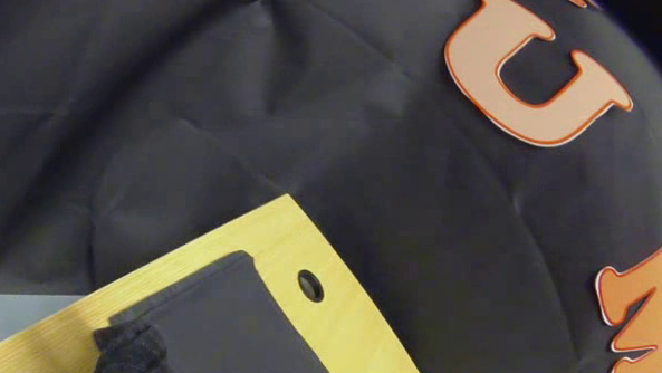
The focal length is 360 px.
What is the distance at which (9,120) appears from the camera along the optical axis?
0.382m

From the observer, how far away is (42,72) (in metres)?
0.382

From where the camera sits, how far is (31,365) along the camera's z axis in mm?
134

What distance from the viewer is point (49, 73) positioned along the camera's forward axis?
0.393 meters

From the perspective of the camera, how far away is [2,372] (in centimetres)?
11.5

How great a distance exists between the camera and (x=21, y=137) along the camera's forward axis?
0.423m
